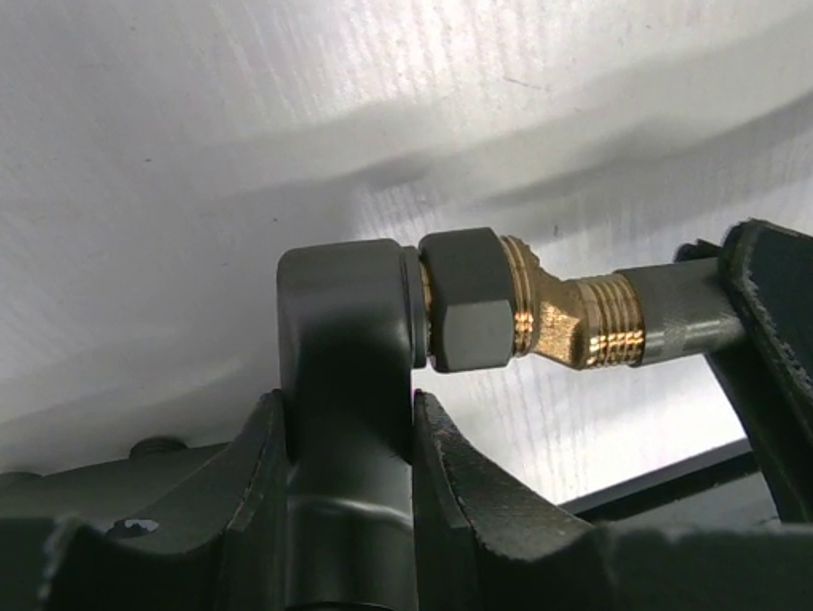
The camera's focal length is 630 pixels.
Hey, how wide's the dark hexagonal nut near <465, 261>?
1.5 cm

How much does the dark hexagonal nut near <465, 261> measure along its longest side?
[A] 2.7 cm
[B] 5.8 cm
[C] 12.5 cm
A

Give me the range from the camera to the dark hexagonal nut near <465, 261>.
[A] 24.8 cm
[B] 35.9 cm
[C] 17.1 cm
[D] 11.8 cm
D

